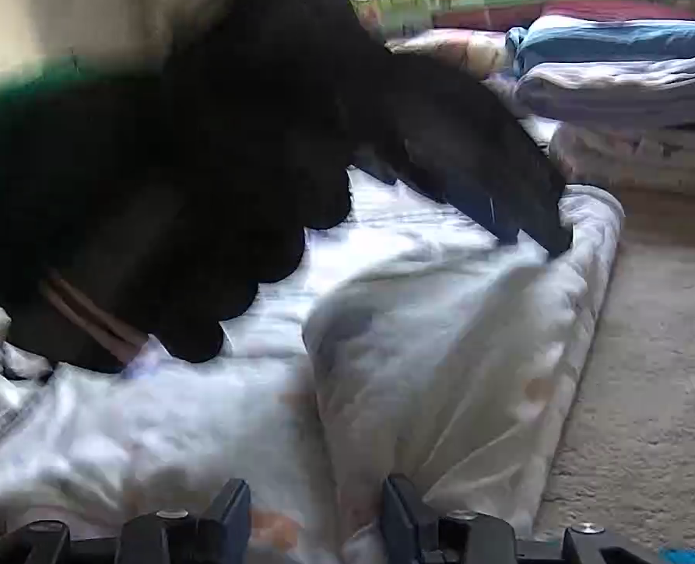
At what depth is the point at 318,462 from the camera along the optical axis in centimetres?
17.5

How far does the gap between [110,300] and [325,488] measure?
8.3cm

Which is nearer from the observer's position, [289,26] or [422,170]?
[289,26]

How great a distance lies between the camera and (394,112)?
0.545 feet

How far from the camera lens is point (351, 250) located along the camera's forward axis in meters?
0.39

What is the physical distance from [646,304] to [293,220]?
0.20 m

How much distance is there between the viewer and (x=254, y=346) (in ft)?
0.89

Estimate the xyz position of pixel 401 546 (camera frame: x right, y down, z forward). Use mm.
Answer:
(10, 48, 98)

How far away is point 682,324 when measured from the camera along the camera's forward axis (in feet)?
0.80

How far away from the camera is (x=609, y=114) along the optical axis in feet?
1.49

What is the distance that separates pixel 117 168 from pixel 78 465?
0.12 meters

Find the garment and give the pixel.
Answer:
(447, 338)

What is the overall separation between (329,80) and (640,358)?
0.566 ft

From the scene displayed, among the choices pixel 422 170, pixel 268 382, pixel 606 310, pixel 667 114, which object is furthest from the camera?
pixel 667 114

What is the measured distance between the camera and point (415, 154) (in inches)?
7.05

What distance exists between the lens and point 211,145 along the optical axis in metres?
0.15

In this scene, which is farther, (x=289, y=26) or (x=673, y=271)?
(x=673, y=271)

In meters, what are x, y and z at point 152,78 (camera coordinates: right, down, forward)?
(-0.053, -0.058, 0.147)
